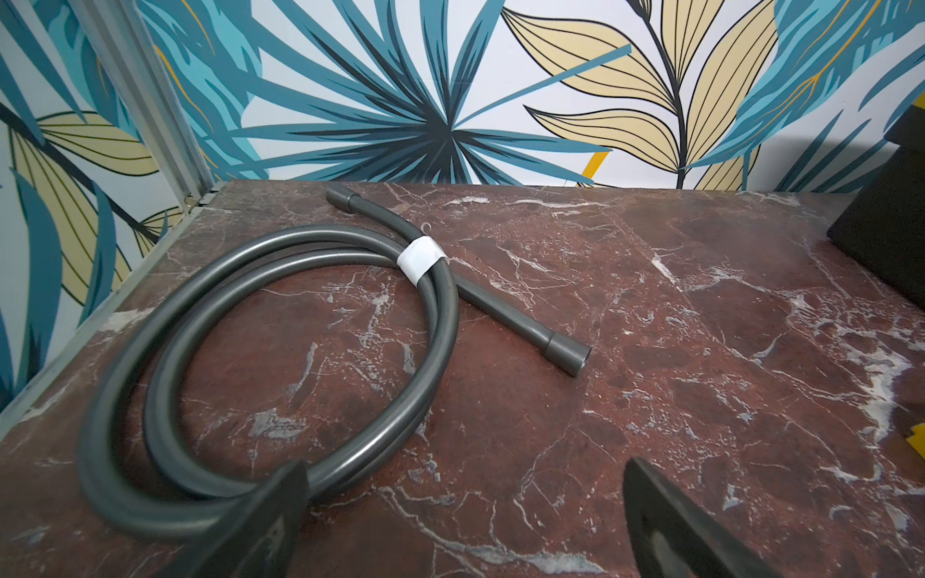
The arm's lateral step to align the jaws with the coiled grey hose seen at [281, 361] is 123 mm left.
The forward distance from the fingertips along the gripper's pointing direction to the coiled grey hose seen at [281, 361] is 113 mm.
